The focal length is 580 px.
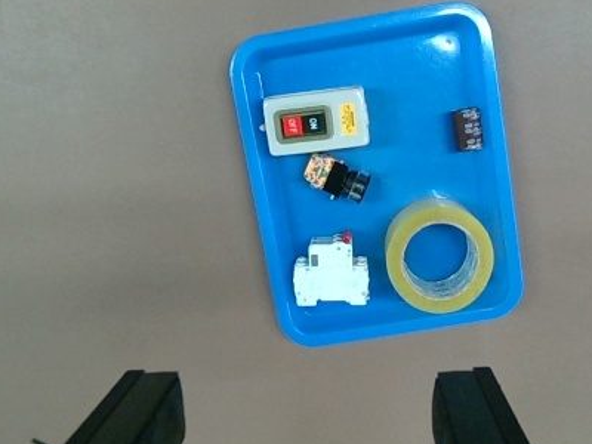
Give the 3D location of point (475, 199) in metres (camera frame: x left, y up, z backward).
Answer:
(-0.195, 0.025, -0.606)

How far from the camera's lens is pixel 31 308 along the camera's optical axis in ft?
2.242

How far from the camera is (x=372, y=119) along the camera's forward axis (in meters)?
0.596

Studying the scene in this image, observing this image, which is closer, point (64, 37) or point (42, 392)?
point (64, 37)

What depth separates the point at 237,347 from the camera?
2.206ft

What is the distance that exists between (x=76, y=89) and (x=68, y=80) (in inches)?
0.46

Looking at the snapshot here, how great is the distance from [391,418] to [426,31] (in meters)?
0.438

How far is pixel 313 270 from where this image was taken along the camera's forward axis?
1.997 ft

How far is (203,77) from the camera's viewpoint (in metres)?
0.602

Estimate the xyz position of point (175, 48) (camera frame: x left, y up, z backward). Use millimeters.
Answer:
(124, 181, -597)

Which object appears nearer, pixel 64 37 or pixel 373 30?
pixel 373 30

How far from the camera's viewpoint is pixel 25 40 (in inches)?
24.01

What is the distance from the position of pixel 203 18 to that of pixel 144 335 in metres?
0.358

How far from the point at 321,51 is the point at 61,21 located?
10.71 inches

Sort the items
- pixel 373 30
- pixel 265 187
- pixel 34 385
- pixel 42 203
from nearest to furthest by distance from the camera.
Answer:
pixel 373 30
pixel 265 187
pixel 42 203
pixel 34 385

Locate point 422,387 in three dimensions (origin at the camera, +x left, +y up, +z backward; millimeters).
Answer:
(-147, -190, -665)

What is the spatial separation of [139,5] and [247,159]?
7.62 inches

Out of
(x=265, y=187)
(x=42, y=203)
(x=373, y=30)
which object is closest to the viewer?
(x=373, y=30)

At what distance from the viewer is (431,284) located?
2.051 feet

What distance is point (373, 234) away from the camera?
628 mm

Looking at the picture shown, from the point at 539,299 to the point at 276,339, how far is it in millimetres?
300

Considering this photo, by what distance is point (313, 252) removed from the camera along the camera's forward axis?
2.005 feet

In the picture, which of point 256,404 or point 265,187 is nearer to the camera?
point 265,187
